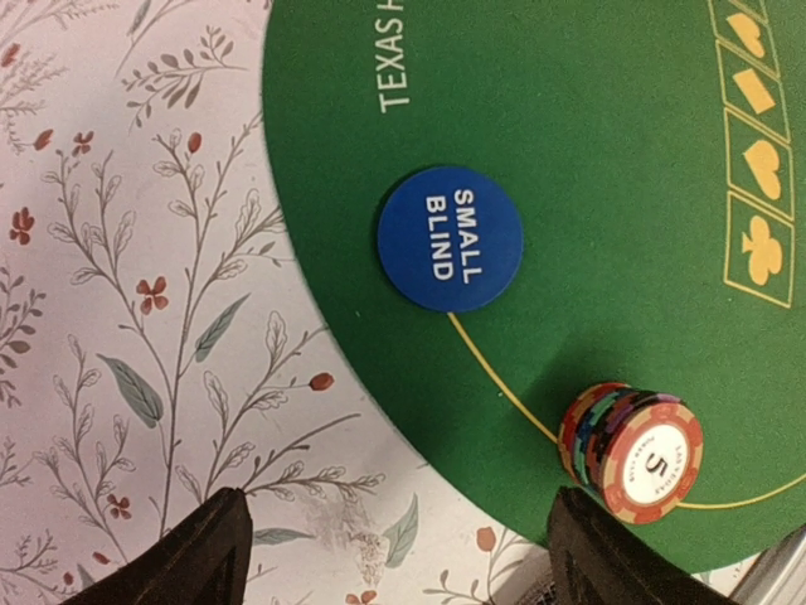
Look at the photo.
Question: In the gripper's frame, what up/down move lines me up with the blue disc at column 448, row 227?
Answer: up by 4.8 centimeters

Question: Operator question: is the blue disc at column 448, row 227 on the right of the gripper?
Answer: yes

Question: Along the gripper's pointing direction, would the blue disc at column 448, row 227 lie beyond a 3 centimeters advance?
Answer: yes

